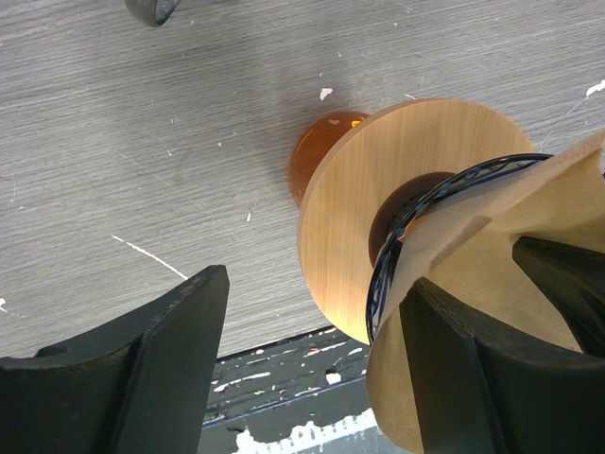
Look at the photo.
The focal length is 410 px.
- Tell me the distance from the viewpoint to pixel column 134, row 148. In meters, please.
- 0.281 meters
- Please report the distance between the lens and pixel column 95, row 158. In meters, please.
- 0.278 meters
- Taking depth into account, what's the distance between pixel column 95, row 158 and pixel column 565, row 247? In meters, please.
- 0.274 meters
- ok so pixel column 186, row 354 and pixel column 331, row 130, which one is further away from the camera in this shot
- pixel column 331, row 130
